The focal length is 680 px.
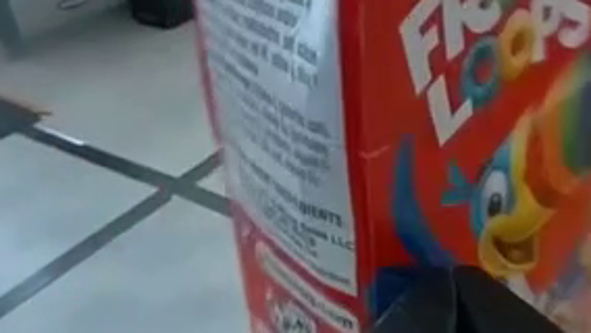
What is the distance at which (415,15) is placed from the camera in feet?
0.31

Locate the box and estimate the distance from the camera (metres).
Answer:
(433,71), 0.100 metres

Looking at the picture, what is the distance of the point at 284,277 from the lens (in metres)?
0.13

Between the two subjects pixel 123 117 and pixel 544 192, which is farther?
pixel 123 117

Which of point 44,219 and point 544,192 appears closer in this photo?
point 544,192

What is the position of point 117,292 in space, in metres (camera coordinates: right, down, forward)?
(-0.404, 0.293, 1.630)

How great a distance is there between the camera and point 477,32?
0.334 feet

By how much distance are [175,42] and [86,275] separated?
1.45 metres

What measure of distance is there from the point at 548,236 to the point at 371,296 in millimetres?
44

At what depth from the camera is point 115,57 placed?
282.8 centimetres

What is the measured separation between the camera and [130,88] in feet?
8.44

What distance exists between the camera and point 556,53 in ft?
0.37

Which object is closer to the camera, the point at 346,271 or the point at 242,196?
the point at 346,271

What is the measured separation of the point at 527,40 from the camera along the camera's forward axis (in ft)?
0.36

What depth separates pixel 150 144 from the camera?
220.1 cm

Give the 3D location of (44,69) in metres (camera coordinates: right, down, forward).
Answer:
(-0.949, -0.371, 2.768)

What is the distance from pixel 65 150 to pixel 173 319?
902 mm
